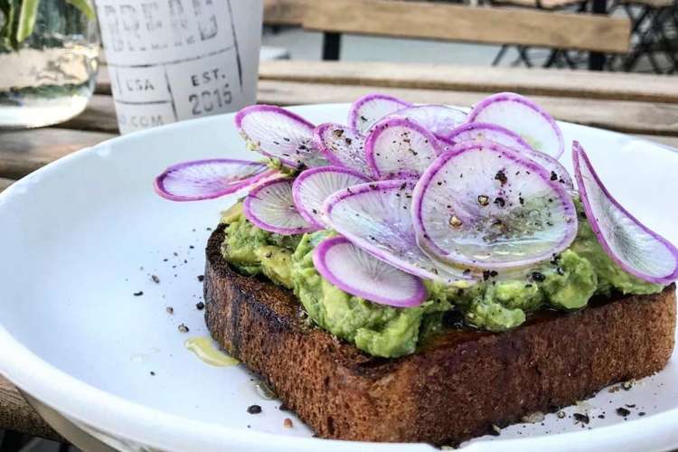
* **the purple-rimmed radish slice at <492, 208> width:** 5 centimetres
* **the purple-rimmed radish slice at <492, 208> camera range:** 34 centimetres
